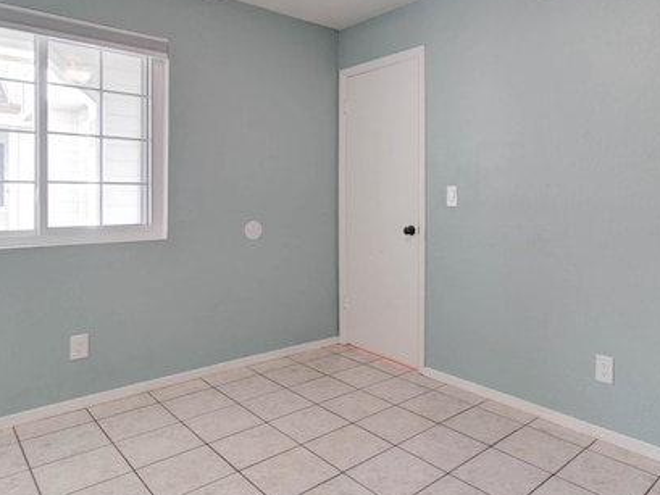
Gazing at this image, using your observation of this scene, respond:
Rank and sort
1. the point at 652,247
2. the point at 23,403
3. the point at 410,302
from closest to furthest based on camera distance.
the point at 652,247 < the point at 23,403 < the point at 410,302

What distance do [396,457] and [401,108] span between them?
2.16 meters

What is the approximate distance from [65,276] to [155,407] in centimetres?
86

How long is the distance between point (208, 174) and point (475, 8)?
77.0 inches

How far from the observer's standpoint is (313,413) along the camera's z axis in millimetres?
2708

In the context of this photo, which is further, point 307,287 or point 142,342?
point 307,287

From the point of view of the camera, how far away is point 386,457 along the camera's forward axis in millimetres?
2235

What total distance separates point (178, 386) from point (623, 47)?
10.2ft

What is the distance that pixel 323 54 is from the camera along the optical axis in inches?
145

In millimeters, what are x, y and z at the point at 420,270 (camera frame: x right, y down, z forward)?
(611, 146, 3204)

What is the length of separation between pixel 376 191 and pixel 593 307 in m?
1.71

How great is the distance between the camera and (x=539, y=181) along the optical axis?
8.08ft

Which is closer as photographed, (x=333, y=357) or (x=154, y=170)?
(x=154, y=170)

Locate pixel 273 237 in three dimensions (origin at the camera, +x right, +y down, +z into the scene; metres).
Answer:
(-0.39, -0.08, 3.57)

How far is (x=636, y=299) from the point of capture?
2.12 metres

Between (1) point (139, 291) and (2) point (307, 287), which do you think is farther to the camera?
(2) point (307, 287)

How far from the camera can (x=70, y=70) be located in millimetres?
2759

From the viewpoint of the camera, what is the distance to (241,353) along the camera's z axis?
3.47 metres

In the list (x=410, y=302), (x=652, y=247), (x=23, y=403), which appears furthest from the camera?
(x=410, y=302)

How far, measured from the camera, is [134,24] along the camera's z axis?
2.87 m

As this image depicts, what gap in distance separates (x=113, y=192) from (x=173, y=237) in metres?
0.42

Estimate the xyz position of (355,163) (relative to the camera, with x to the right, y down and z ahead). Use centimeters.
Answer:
(21, -65, 367)

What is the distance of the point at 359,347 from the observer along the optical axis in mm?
3795
